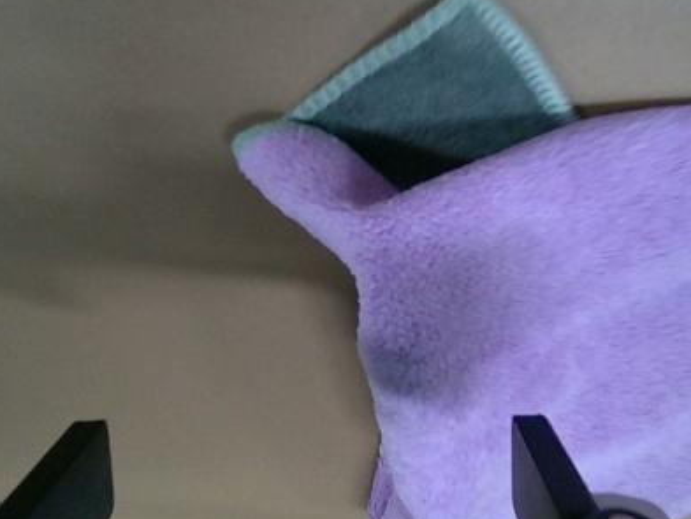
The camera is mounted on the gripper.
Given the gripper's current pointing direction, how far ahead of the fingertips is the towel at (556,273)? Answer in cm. ~2.4 centimeters.
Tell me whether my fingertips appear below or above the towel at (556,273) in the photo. Below.
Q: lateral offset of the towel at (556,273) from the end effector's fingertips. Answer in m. 0.064 meters to the right.
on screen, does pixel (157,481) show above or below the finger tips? Below.
